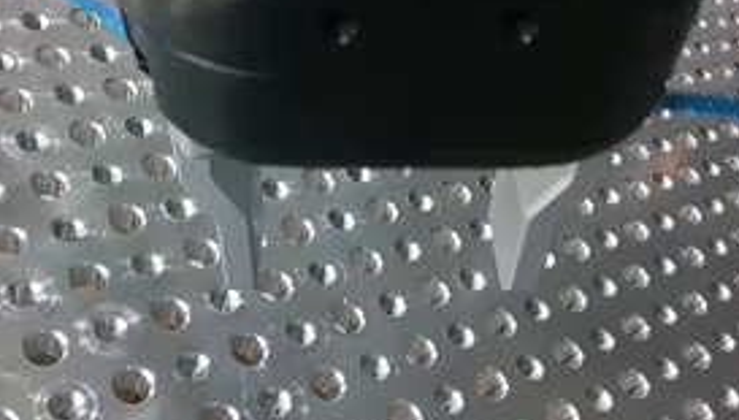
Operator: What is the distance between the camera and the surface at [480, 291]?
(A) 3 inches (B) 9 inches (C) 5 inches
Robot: B
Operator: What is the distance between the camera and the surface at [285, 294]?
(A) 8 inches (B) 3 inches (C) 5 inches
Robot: A
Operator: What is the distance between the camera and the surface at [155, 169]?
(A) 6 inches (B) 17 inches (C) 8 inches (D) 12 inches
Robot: C
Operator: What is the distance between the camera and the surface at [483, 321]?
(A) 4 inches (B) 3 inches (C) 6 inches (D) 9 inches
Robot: D
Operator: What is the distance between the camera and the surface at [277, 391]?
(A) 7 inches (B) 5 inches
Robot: A
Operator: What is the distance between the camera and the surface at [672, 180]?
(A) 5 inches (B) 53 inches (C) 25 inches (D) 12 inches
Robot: D
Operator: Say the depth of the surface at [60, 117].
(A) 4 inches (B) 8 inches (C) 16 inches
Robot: B
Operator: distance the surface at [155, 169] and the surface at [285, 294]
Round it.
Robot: 2 inches.
